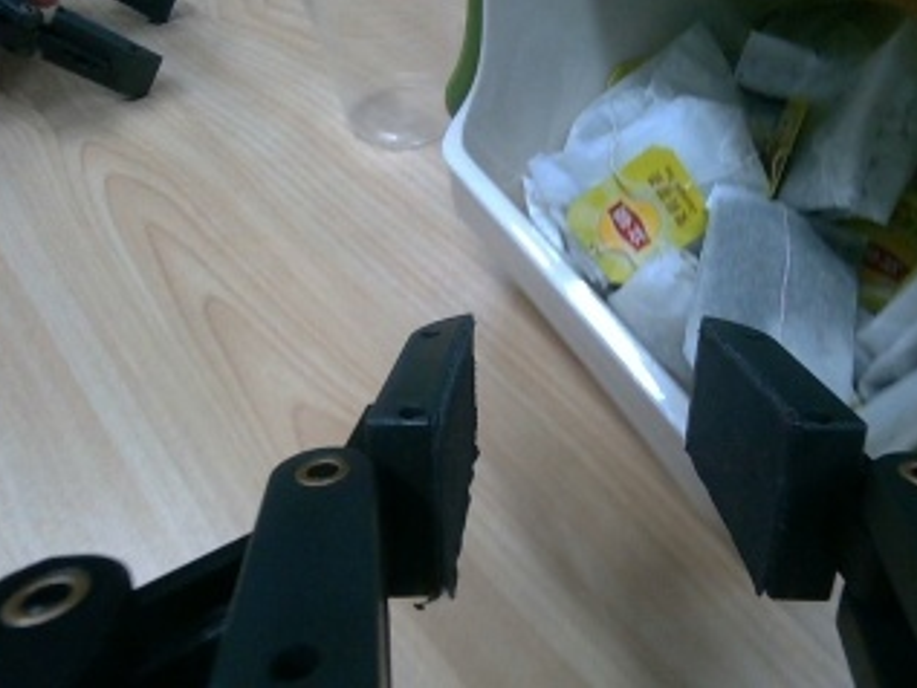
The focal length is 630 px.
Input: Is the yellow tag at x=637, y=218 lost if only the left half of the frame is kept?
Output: yes
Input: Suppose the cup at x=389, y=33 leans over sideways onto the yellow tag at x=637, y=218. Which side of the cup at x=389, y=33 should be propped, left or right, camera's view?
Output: right
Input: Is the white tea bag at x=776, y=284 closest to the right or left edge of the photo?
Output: right
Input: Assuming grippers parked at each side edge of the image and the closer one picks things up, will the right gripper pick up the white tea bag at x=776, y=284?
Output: yes
